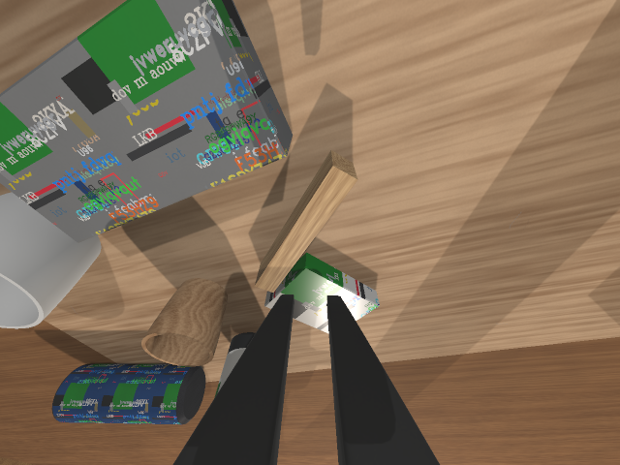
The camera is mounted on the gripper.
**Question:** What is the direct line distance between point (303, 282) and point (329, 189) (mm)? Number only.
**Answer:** 74

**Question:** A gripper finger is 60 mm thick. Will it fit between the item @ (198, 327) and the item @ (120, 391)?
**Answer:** yes

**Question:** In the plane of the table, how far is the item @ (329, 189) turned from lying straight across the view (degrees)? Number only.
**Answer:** 61

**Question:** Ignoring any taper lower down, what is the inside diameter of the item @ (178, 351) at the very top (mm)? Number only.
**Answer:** 40

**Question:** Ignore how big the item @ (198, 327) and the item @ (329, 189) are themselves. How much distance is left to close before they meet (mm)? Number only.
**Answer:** 40

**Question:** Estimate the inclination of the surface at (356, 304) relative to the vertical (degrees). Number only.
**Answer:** 90

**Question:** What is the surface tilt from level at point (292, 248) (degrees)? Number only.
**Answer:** 0

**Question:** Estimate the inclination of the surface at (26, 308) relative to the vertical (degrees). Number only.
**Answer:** 3

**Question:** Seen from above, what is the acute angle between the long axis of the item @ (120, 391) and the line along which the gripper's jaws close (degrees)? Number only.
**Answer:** 3

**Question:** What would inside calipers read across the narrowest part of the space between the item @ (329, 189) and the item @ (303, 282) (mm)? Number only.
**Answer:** 6

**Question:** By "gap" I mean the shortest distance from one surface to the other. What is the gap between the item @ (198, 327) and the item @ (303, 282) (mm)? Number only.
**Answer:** 31

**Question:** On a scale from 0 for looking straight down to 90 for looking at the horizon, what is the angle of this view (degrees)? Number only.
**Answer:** 38

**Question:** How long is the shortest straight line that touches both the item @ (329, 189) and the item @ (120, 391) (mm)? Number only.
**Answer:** 168

